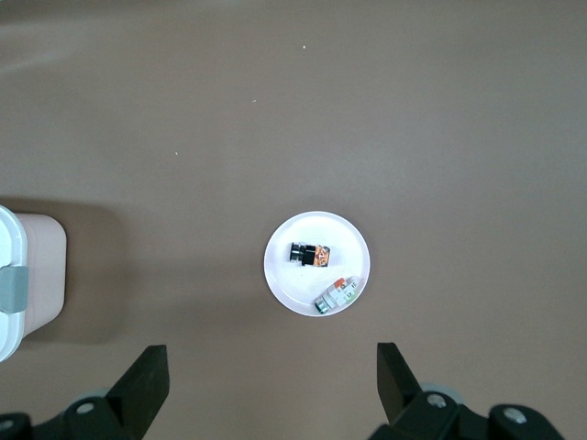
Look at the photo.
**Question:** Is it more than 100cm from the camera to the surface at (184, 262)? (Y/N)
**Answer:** N

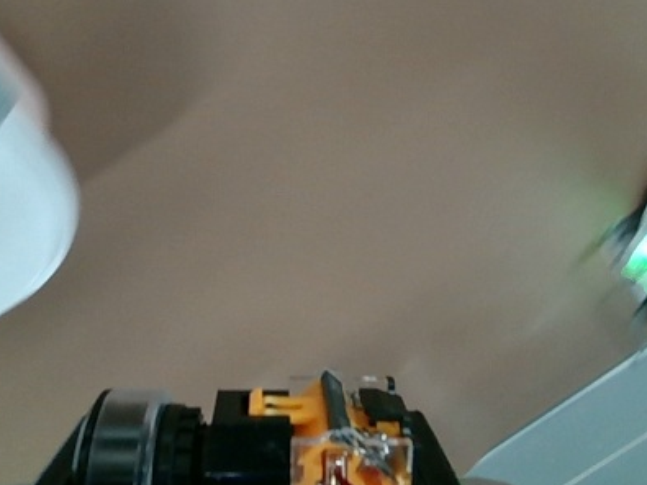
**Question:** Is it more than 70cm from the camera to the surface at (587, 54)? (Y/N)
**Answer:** N

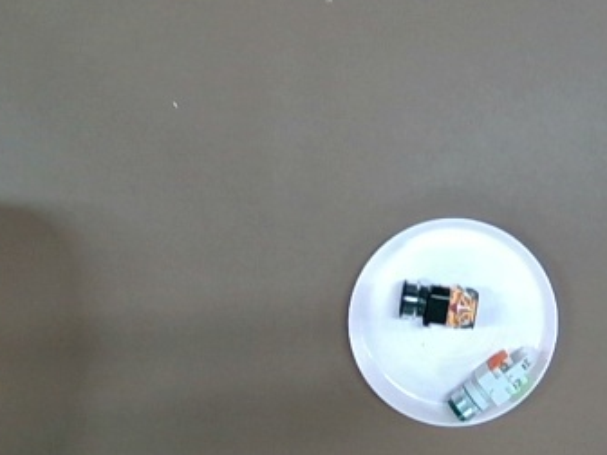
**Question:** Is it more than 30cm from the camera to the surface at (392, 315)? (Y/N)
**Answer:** Y

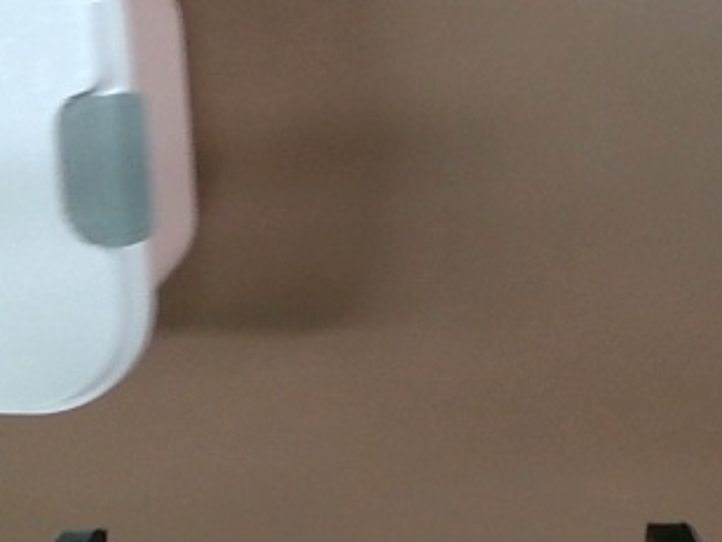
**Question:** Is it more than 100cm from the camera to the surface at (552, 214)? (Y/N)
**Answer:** N

